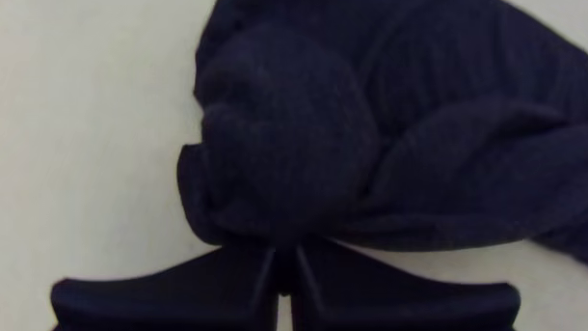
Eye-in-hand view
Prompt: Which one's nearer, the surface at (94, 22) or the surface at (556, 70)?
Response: the surface at (94, 22)

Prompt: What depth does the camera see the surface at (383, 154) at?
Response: 16.8 cm

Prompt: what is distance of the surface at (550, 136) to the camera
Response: 18.6 cm

